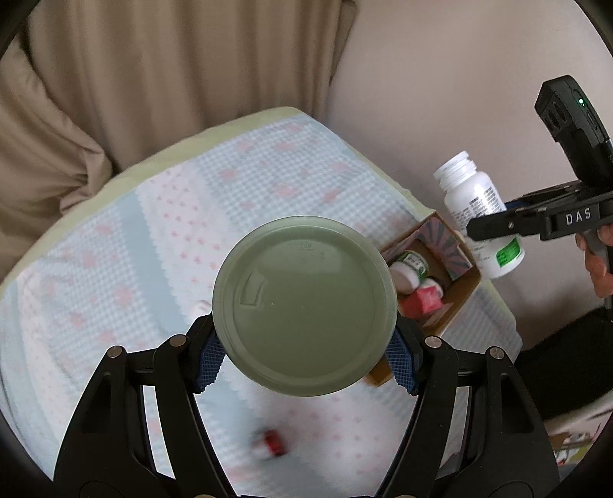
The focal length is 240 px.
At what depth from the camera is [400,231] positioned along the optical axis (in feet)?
1.69

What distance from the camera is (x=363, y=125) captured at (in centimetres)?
78.2

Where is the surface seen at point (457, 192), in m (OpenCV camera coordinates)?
(0.115, -0.032, 0.151)

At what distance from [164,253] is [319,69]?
2.520 ft

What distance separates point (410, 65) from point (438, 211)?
483 mm

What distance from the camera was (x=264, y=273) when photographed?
8.7cm

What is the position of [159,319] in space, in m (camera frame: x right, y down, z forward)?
(-0.278, 0.159, 0.360)

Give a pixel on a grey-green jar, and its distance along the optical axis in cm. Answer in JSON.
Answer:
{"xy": [305, 307], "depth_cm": 8.4}

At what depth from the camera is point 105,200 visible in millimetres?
465

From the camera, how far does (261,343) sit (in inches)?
3.16

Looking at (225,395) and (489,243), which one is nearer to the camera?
(489,243)

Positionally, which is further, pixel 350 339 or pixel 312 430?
pixel 312 430

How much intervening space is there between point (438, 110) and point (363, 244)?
2.190ft

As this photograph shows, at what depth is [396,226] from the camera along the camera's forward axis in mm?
519

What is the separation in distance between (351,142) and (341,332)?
2.987 ft

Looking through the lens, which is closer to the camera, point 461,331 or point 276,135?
point 461,331

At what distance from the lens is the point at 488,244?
0.14 m

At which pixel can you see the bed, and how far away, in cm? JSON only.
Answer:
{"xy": [153, 230], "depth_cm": 44.8}

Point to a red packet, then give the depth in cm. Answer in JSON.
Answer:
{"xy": [422, 303], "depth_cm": 32.8}

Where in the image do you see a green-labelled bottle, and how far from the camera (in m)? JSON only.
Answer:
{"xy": [412, 264], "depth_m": 0.398}

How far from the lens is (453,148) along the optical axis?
0.55m
